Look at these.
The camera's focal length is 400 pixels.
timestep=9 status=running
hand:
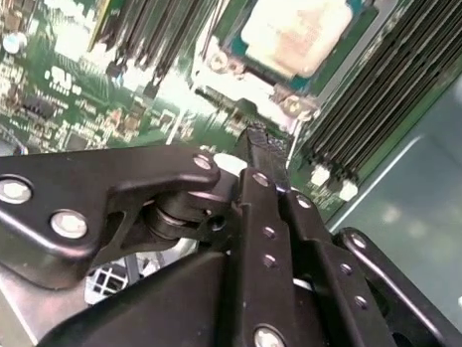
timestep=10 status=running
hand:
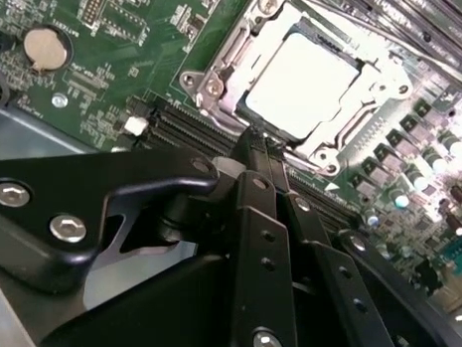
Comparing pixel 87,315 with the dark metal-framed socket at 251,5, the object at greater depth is the dark metal-framed socket at 251,5.
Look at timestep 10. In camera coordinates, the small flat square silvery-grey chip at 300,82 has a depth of 19.3 centimetres.
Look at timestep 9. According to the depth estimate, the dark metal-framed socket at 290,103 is 21.4 centimetres from the camera.
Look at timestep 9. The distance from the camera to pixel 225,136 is 23.1 centimetres.
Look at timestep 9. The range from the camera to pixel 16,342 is 6.4 centimetres.
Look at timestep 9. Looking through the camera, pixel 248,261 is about 7.9 centimetres away.
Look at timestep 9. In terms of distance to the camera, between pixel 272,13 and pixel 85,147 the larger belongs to pixel 85,147.
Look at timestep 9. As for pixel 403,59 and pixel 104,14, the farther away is pixel 403,59.
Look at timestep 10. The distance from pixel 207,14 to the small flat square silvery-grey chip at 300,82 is 5.5 centimetres.
